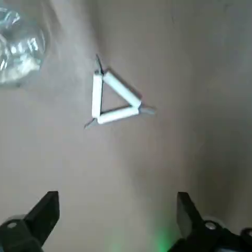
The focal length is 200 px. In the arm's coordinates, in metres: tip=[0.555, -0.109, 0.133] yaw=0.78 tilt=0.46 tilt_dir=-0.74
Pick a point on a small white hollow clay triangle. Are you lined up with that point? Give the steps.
Small white hollow clay triangle: pixel (114, 101)
Spot straight below the gripper: (122, 111)
Error right in the picture ≈ -0.010 m
Error up in the picture ≈ 0.013 m
Picture right, in the arm's axes = (cos(yaw), sin(yaw)) = (cos(0.78), sin(0.78)) = (0.711, 0.703)
Picture up, in the arm's axes = (-sin(yaw), cos(yaw)) = (-0.703, 0.711)
Move = error right × picture right + error up × picture up = -0.010 × (0.711, 0.703) + 0.013 × (-0.703, 0.711) = (-0.016, 0.002) m
New position = tip + move = (0.555, -0.109) + (-0.016, 0.002) = (0.539, -0.107) m
Length of the move = √((-0.016)² + 0.002²) = 0.016 m
Lined up (within 0.02 m)? 0.016 < 0.02, so yes
